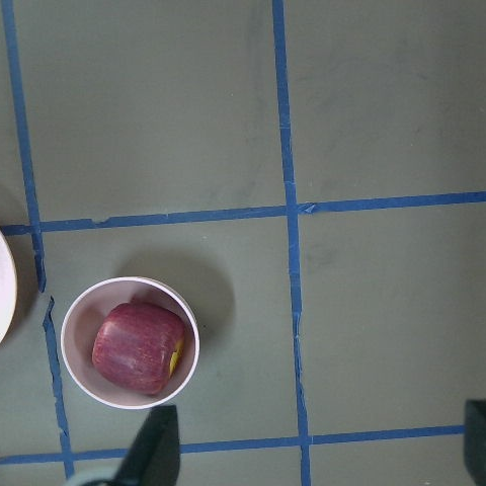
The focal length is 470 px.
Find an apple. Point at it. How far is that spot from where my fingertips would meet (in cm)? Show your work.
Where the fingertips would meet: at (318, 413), depth ≈ 16.0 cm
Apple: at (140, 347), depth ≈ 39.0 cm
Ahead = object depth − fingertip depth = 39.0 − 16.0 = 23.0 cm
Right of the fingertips ≈ -13.1 cm
Down from the fingertips ≈ 2.8 cm
Straight-line distance = √(ahead² + right² + down²) = √(23.0² + (-13.1)² + 2.8²) = 26.6 cm
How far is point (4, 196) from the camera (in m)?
0.441
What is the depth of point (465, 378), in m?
0.475
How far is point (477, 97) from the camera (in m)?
0.434
